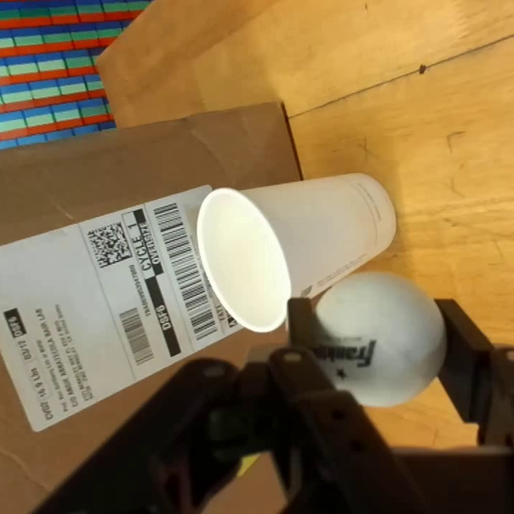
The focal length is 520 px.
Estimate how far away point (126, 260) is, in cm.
31.5
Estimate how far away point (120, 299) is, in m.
0.31
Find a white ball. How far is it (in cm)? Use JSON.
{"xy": [379, 350], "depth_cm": 13.9}
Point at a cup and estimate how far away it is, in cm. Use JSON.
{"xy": [287, 234], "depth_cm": 27.6}
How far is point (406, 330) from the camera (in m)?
0.14
